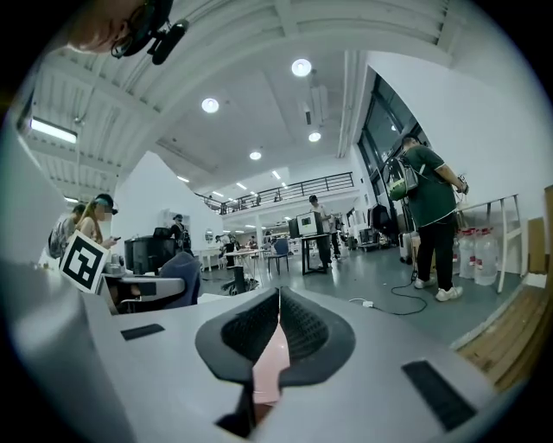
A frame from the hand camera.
how far between pixel [306, 272] and pixel [217, 128]
(Unit: m) Roughly is fine.
5.4
Pixel [277, 129] and pixel [310, 272]: distance? (Unit: m) Roughly is fine.
5.0
Depth estimate for pixel [305, 256], please. (Unit: m) Roughly is fine.
2.7
Who is nearer to the camera, pixel [277, 129] or pixel [294, 280]?
pixel [294, 280]
What's the extra depth of pixel [217, 128] beyond pixel [306, 272]? (Unit: m) Roughly is fine.
1.3
